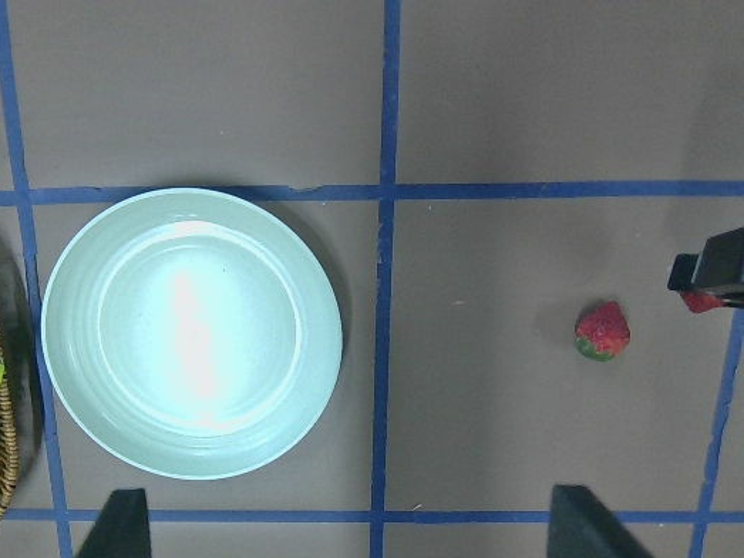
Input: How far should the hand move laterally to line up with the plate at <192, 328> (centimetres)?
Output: left: 9.1 cm
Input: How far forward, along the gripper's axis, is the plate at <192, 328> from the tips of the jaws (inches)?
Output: 11.5 in
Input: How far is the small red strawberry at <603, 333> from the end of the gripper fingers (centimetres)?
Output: 32.3 cm
